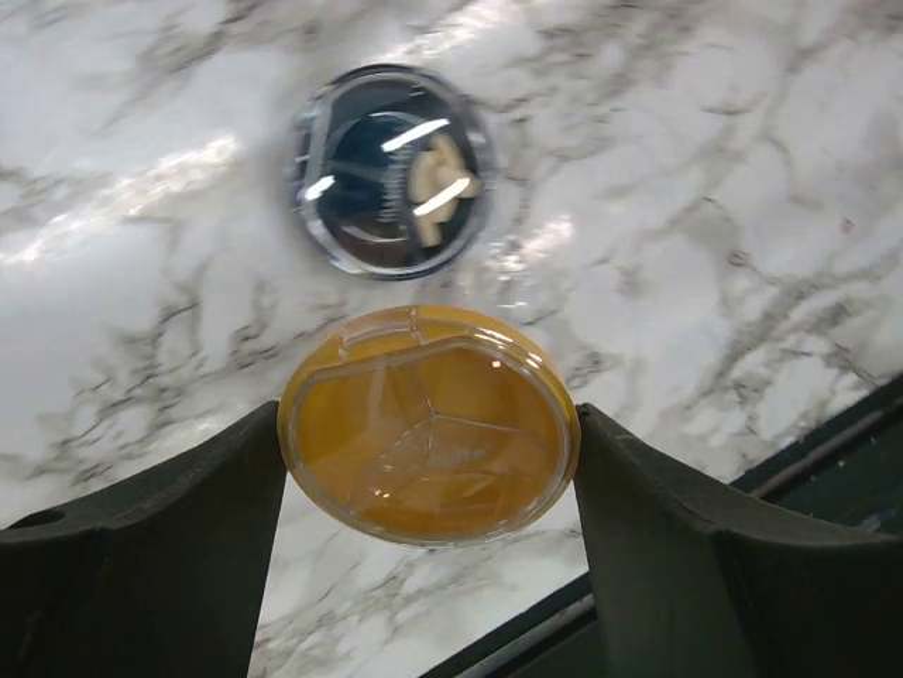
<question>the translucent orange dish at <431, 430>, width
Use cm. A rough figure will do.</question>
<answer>7 cm</answer>
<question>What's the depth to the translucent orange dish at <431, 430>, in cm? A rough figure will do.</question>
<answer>13 cm</answer>
